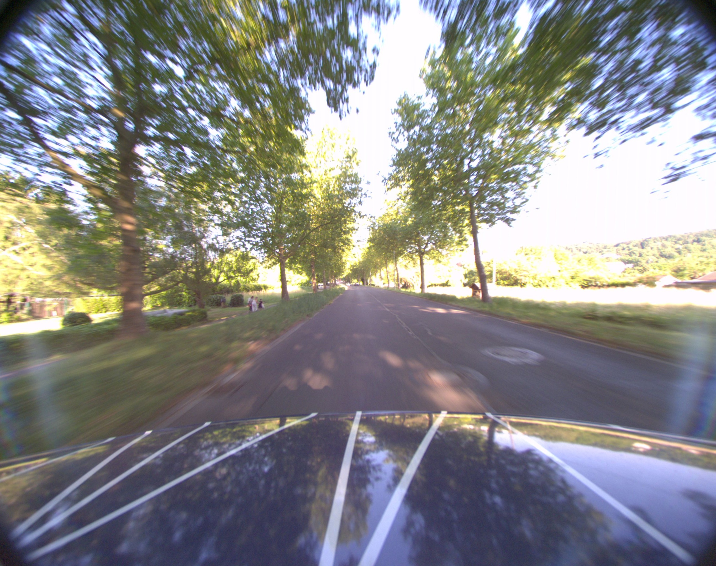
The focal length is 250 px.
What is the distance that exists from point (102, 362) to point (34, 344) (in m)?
7.38

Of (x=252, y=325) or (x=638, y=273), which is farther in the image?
(x=638, y=273)

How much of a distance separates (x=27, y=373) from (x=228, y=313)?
1588 centimetres

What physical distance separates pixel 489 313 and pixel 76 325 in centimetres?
2060

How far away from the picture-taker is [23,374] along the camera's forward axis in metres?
8.05

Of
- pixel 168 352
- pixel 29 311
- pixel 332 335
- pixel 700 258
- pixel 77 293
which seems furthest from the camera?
pixel 700 258

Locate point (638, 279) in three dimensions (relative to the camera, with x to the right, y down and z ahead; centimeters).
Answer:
(4230, -97, 3808)

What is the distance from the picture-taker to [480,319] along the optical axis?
389 inches

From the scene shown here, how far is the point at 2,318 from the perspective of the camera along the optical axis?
1844 cm

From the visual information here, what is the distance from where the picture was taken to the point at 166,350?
5.90 meters

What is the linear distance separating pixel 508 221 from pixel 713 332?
9007 mm

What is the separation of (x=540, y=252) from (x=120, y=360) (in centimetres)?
7003

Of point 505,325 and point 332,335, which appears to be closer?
point 332,335

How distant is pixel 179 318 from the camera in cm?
1554

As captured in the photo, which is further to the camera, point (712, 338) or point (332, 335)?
point (712, 338)

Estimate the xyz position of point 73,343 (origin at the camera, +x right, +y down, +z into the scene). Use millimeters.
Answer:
(-11351, 2274, 9989)

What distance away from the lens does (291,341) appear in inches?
291

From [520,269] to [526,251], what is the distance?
11.0 m

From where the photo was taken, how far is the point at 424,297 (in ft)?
69.3

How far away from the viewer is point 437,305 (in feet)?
50.4

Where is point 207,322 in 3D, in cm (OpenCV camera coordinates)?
(-1099, 267, 1822)

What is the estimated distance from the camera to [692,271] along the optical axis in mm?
41728

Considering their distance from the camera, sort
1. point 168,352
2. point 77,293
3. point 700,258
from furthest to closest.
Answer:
point 700,258 → point 77,293 → point 168,352
